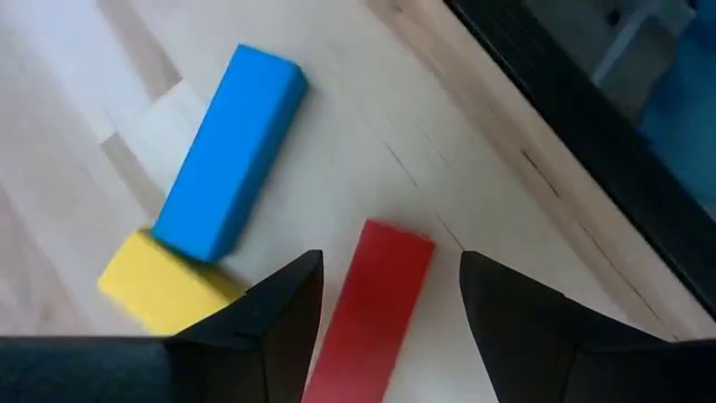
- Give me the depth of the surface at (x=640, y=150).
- 12.5 centimeters
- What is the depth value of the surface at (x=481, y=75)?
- 13.3 centimeters
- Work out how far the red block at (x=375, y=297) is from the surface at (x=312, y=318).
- 3.3 centimeters
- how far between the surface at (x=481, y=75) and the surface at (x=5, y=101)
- 19.2 centimeters
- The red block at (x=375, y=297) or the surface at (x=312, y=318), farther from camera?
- the red block at (x=375, y=297)
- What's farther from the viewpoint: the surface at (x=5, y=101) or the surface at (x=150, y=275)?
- the surface at (x=5, y=101)
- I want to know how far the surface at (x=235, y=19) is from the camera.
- 14.2 centimeters
